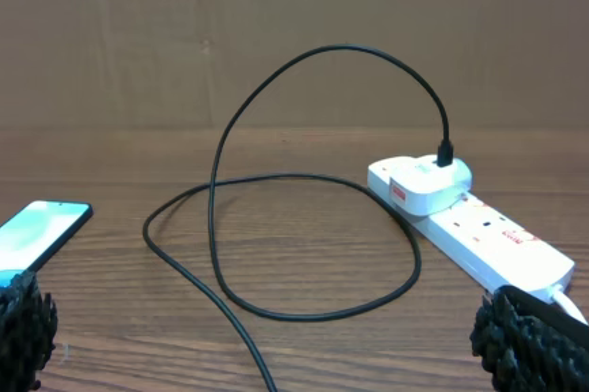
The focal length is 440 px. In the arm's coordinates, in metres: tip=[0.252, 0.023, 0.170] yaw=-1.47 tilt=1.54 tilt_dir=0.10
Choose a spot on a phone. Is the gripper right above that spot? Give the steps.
Phone: pixel (37, 230)
Spot straight below the gripper: below the image
Gap right in the image ≈ -0.242 m
Gap up in the image ≈ 0.274 m
Image right, in the arm's axes = (cos(yaw), sin(yaw)) = (cos(-1.47), sin(-1.47)) = (0.101, -0.995)
Image up, in the arm's axes = (-sin(yaw), cos(yaw)) = (0.995, 0.101)
Move = gap right × image right + gap up × image up = -0.242 × (0.101, -0.995) + 0.274 × (0.995, 0.101) = (0.248, 0.268) m
Goal = tip + move = (0.252, 0.023) + (0.248, 0.268) = (0.500, 0.291) m
Distance to move = √(0.248² + 0.268²) = 0.365 m
Lined up (within 0.02 m)? 0.365 ≥ 0.02, so no
